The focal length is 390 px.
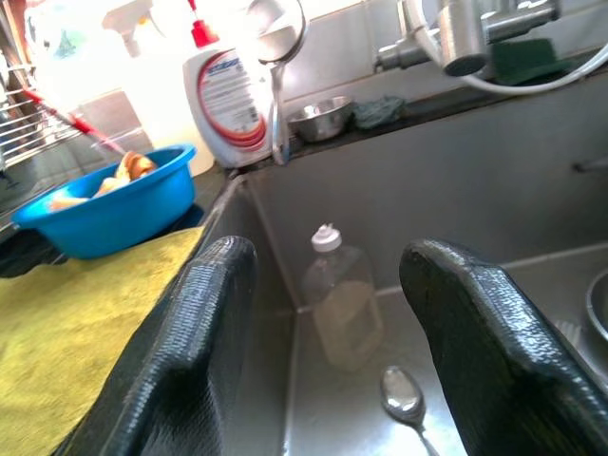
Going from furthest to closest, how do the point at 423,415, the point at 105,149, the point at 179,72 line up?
the point at 105,149
the point at 179,72
the point at 423,415

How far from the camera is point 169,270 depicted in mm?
273

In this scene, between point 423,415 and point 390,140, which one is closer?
point 423,415

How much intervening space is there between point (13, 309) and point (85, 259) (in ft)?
0.204

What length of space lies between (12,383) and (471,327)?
0.810ft

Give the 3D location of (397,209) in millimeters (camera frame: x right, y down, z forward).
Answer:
(112, -19, 471)

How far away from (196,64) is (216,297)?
0.406 meters

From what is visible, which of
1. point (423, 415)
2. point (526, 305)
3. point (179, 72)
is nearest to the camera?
point (526, 305)

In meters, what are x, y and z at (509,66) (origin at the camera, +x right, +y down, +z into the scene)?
(0.228, -0.178, 0.425)

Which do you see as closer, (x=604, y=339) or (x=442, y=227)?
(x=604, y=339)

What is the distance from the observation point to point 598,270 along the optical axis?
456 mm

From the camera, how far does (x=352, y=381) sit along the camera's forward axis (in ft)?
1.386

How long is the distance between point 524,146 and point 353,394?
33.8 cm

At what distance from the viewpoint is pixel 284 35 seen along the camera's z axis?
426 mm

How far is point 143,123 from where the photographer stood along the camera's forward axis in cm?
46.5

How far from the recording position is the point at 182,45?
1.395 ft

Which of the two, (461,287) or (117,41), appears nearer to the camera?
(461,287)

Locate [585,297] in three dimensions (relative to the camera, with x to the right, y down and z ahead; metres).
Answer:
(0.319, 0.084, 0.429)

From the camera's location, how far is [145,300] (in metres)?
0.245

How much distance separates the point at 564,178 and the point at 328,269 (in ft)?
1.001

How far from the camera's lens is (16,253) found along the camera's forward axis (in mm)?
410

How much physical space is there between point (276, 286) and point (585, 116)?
1.319 ft

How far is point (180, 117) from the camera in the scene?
451 mm
